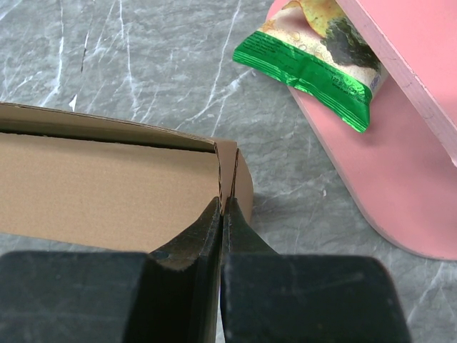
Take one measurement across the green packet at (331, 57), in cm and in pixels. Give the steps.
True span ~ 14.2 cm
Opposite edges: (267, 21), (380, 85)
Span in pixels = sqrt((380 - 267)**2 + (85 - 21)**2) = 130 px
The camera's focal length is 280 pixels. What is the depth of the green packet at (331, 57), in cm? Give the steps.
Distance = focal length * true span / span in pixels = 280 * 14.2 / 130 = 30.6 cm
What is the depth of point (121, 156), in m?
0.160
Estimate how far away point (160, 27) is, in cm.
42.5
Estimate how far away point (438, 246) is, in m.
0.280
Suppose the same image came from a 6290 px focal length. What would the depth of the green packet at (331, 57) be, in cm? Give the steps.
Distance = focal length * true span / span in pixels = 6290 * 14.2 / 130 = 687.1 cm
